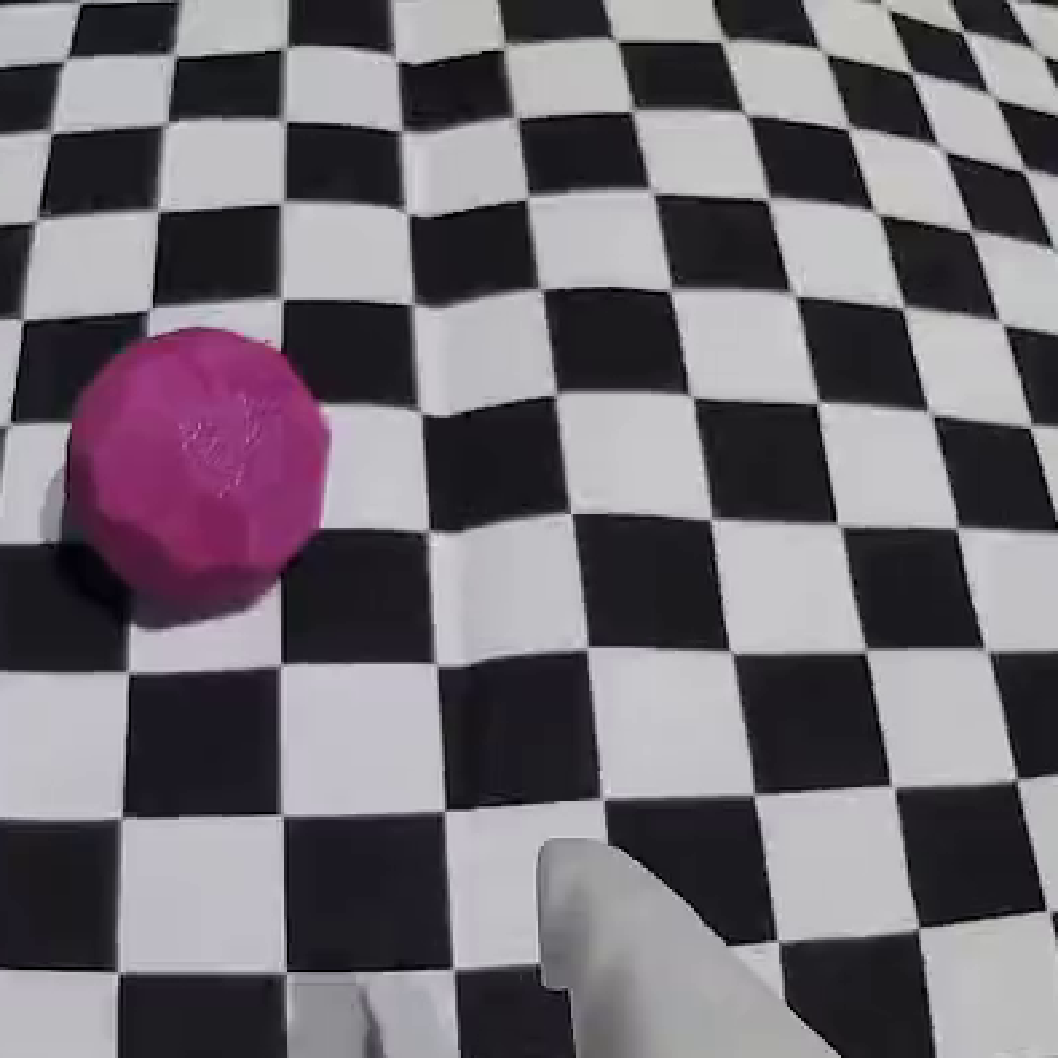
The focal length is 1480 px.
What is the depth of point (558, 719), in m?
0.185
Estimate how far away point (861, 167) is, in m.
0.234
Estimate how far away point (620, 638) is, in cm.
18.9
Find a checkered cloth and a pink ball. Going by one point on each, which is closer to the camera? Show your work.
Checkered cloth: pixel (721, 328), depth: about 21.5 cm
Pink ball: pixel (196, 435), depth: about 16.8 cm
Comparison: 16.8 < 21.5
Closer to the camera: pink ball
